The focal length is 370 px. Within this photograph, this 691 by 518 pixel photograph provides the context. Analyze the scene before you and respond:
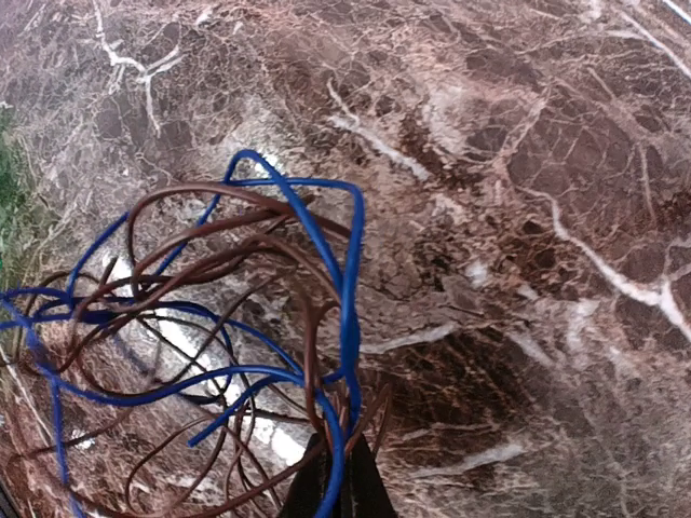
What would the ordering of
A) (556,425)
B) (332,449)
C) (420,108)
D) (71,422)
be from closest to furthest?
1. (332,449)
2. (556,425)
3. (420,108)
4. (71,422)

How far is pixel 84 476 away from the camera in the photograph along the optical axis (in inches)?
6.13

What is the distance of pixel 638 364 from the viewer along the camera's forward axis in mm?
103

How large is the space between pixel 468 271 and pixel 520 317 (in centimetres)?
2.5

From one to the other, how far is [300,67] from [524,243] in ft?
0.391

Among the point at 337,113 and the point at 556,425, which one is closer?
the point at 556,425

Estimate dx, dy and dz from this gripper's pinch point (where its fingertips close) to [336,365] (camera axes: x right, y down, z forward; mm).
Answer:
(0, -14, 38)

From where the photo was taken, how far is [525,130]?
0.124 meters

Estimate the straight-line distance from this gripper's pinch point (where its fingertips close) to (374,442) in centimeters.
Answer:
3.6

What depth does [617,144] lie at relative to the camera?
0.114 meters

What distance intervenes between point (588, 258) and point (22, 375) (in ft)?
1.042

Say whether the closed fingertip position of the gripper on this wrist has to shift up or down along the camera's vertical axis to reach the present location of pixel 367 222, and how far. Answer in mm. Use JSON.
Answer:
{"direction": "up", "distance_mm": 65}

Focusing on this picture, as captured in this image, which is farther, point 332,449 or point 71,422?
point 71,422

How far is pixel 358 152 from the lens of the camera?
0.456 ft

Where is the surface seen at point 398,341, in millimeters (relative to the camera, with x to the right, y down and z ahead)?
(22, 29, 127)

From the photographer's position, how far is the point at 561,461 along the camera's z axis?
10.6 centimetres

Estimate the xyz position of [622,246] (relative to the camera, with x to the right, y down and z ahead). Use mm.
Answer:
(108, -5, 110)

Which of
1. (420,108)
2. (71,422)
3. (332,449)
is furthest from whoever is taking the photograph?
(71,422)

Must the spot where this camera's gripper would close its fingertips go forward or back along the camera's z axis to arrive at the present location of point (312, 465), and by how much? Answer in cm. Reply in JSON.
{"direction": "back", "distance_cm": 1.9}

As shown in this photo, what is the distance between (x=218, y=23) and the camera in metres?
0.168

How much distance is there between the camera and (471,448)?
11.6cm

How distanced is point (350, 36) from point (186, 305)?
0.454 ft

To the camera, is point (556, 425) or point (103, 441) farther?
point (103, 441)

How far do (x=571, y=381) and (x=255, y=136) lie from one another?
159 mm

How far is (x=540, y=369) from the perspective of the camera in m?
0.113

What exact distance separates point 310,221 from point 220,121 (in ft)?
0.307

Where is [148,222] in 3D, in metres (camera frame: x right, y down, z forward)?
(-0.088, -0.018, 0.160)
